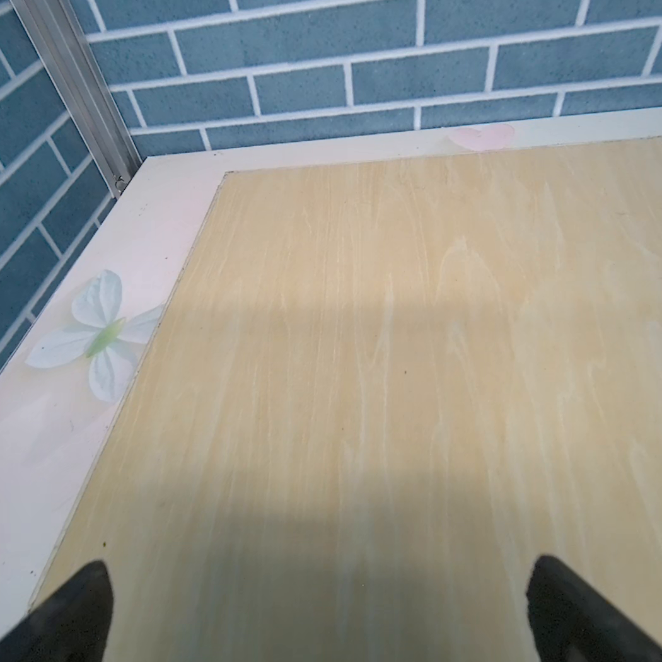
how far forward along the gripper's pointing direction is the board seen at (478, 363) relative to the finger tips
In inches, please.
roughly 4.1in
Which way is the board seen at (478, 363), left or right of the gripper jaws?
right
